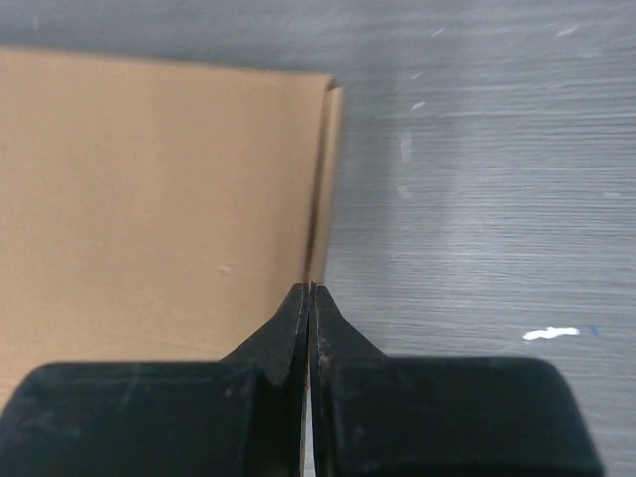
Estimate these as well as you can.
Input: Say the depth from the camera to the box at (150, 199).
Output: 208 millimeters
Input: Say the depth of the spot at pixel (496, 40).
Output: 219 millimeters
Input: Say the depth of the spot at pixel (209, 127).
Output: 203 millimeters
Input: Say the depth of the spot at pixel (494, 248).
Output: 243 millimeters
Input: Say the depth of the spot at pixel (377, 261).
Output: 254 millimeters
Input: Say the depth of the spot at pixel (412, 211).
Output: 244 millimeters
